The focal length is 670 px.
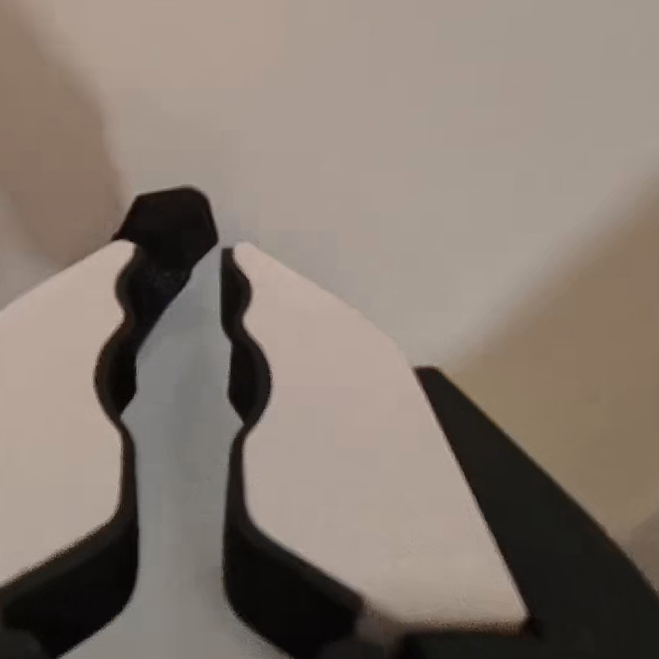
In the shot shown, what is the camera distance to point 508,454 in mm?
90

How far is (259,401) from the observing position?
0.098m

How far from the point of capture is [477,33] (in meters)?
0.179

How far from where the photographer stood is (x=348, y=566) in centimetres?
7.3

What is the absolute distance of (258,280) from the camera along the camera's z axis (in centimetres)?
11.6

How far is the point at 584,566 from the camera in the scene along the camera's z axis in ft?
0.257

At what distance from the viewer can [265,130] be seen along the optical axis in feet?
0.576

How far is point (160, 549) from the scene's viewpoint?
7.87 inches
